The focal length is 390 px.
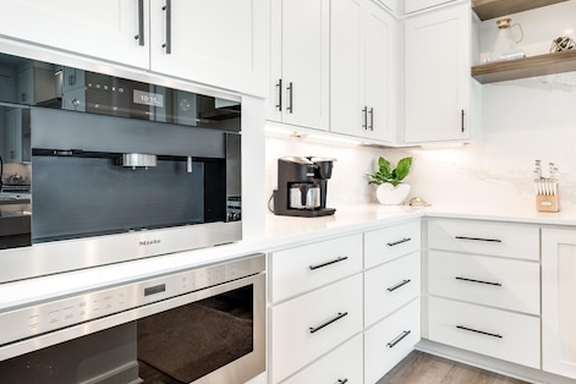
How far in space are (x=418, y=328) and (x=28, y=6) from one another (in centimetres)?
236

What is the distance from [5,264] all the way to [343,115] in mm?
1748

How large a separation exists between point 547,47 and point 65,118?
275 cm

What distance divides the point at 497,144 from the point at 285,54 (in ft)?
5.52

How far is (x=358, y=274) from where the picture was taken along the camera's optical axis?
1830mm

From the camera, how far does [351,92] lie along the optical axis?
2321 millimetres

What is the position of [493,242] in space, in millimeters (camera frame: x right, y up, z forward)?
(1155, -285, 2113)

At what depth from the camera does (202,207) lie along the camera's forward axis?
4.28 feet

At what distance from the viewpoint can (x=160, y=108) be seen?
3.84 ft

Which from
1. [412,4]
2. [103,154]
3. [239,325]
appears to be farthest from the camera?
[412,4]

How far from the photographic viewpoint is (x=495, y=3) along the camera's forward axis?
7.97ft

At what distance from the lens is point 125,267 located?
3.37ft

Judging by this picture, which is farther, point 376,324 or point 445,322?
point 445,322

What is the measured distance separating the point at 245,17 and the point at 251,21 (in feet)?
0.10

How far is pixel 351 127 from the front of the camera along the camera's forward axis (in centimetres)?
232

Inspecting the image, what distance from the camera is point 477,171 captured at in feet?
9.01

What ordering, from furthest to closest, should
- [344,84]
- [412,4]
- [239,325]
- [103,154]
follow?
[412,4] → [344,84] → [239,325] → [103,154]

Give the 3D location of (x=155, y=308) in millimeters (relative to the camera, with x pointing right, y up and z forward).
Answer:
(-348, -313, 1072)

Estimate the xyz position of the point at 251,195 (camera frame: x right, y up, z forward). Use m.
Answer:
(-0.13, -0.01, 1.43)

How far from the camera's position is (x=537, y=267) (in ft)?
6.48

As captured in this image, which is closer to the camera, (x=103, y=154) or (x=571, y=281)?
(x=103, y=154)

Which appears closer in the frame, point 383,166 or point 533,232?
point 533,232

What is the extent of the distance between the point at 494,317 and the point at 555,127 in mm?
1291
